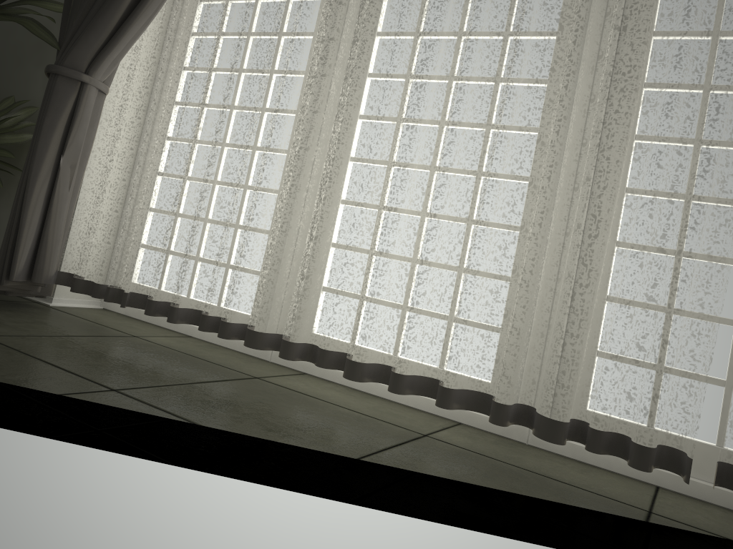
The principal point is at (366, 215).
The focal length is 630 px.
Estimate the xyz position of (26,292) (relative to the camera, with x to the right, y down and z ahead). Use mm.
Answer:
(-1328, 305, 2471)

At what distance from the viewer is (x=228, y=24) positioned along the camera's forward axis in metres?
2.39

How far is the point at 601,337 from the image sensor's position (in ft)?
5.45

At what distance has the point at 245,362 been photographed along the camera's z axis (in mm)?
2311

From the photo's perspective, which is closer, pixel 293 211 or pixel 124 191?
pixel 293 211

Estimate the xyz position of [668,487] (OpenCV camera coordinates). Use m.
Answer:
(0.83, 0.75, 1.74)

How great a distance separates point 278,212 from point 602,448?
3.88ft

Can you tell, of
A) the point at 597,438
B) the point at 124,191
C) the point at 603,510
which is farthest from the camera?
the point at 124,191

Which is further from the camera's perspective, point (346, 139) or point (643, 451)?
point (346, 139)

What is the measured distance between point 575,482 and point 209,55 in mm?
1947

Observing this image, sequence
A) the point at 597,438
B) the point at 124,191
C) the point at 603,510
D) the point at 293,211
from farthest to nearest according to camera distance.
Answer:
the point at 124,191
the point at 293,211
the point at 597,438
the point at 603,510

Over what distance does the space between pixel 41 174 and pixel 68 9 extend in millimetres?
787

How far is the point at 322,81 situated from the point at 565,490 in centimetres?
141

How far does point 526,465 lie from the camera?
66.7 inches

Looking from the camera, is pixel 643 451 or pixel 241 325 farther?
pixel 241 325

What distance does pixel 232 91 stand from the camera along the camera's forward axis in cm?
230

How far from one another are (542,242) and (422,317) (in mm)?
403

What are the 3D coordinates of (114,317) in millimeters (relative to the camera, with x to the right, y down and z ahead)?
(-1087, 441, 2723)

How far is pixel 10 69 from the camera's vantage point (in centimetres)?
315

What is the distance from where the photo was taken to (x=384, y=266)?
188 centimetres

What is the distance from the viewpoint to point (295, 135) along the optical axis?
2126 millimetres

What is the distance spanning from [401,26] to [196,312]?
124 centimetres

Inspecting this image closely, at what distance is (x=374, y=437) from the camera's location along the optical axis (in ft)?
5.43
